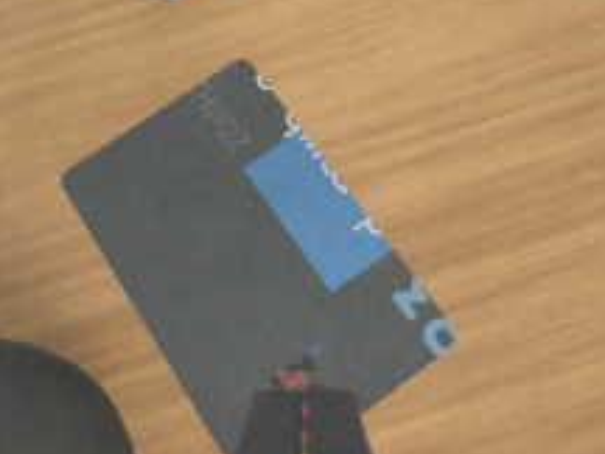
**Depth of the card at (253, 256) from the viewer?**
Roughly 20.2 cm from the viewpoint.

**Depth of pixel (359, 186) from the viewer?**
Roughly 20.5 cm from the viewpoint.

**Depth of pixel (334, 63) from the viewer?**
Roughly 21.6 cm from the viewpoint.

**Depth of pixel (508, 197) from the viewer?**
Roughly 20.0 cm from the viewpoint.

